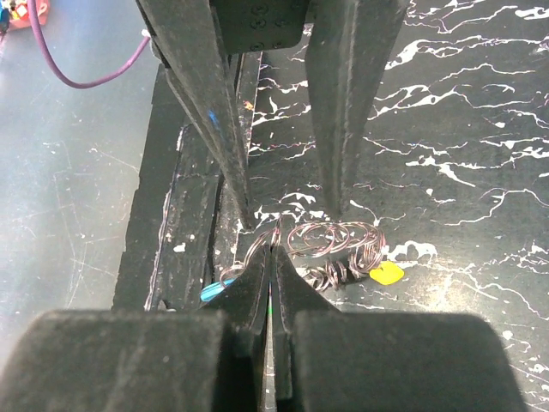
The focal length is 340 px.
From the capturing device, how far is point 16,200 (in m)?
0.514

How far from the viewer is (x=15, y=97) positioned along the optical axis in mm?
579

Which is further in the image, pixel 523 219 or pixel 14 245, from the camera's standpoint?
pixel 14 245

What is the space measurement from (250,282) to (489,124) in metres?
0.323

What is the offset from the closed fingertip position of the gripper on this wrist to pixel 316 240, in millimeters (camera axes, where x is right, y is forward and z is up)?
(44, 200, -13)

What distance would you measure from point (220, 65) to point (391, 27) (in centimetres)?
5.0

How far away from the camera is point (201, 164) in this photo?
0.420 metres

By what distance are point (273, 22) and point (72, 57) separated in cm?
56.6

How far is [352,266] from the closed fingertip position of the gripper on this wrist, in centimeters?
19.9

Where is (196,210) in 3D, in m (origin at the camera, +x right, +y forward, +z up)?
(-0.094, 0.406, -0.002)

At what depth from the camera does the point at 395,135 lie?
0.346 meters

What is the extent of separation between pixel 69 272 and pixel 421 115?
47.0 cm

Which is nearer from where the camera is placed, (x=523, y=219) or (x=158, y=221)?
(x=523, y=219)

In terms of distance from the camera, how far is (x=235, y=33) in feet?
0.445

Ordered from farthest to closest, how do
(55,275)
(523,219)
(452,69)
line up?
(55,275) → (452,69) → (523,219)

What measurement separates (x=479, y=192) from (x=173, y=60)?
0.307 m

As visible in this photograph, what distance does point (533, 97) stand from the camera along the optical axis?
31.2cm

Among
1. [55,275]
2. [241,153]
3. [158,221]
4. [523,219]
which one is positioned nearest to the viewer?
[241,153]

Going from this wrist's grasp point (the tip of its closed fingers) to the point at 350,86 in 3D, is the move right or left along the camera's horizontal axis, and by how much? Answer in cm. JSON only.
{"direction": "right", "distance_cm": 2.5}

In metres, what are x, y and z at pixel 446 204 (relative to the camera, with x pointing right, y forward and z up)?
(0.161, 0.315, 0.004)

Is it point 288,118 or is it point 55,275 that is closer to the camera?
point 288,118

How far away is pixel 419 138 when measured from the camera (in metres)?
0.337

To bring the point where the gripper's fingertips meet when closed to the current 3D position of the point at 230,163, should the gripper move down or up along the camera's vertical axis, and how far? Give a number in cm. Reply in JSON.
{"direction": "up", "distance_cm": 3.5}

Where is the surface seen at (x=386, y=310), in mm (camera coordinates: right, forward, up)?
(103, 310, -93)

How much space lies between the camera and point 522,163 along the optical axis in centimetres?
30.2

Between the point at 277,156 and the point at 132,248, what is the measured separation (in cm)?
21.3

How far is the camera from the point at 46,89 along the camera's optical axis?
21.84 inches
